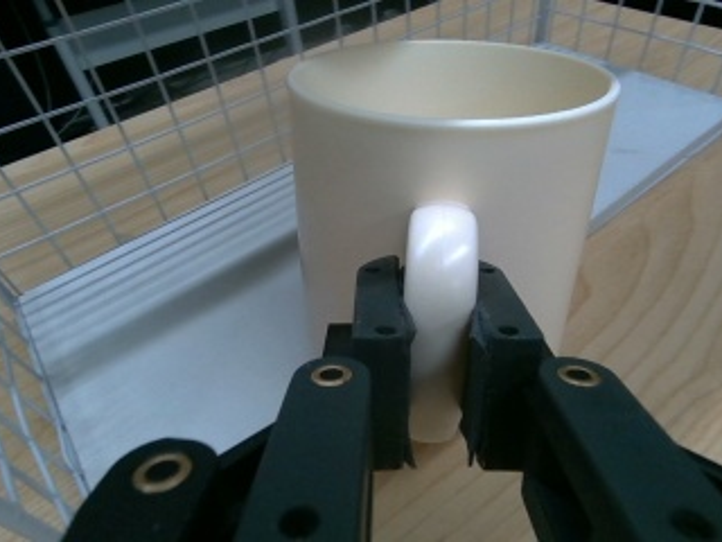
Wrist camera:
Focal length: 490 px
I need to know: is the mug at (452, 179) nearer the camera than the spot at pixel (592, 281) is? yes
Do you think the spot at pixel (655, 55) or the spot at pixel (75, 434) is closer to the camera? spot at pixel (75, 434)
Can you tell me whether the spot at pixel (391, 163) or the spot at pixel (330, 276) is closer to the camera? spot at pixel (391, 163)
